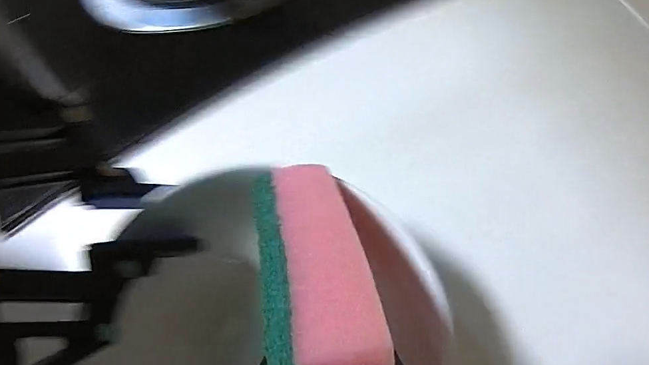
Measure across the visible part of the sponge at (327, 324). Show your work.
Real size ≈ 2.8 cm
Edge pixels: (264, 336), (383, 315)
Apparent size = √((383 − 264)² + (336 − 315)²) = 121 px
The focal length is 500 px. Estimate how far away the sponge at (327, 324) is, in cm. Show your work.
Depth = focal length × real size / apparent size = 500 × 2.8 / 121 = 11.6 cm
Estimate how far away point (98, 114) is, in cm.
32.0
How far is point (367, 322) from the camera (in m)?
0.114
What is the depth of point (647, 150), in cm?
28.4
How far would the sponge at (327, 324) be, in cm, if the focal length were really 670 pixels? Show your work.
Depth = focal length × real size / apparent size = 670 × 2.8 / 121 = 15.5 cm
